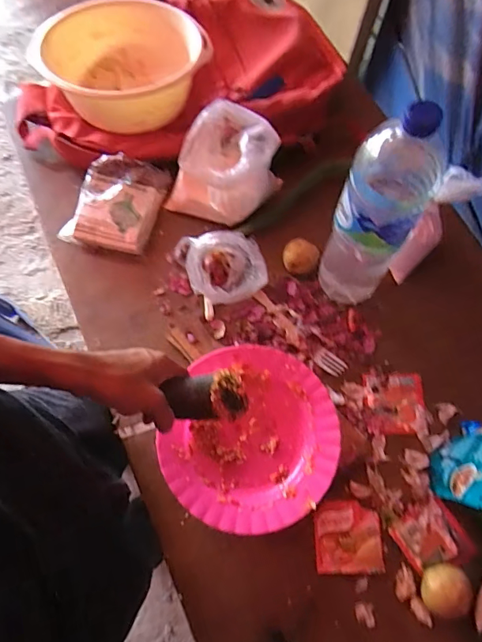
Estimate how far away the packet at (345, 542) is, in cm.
53.6
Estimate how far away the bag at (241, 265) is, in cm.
61.4
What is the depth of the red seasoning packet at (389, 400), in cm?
59.9
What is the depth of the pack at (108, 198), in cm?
67.4
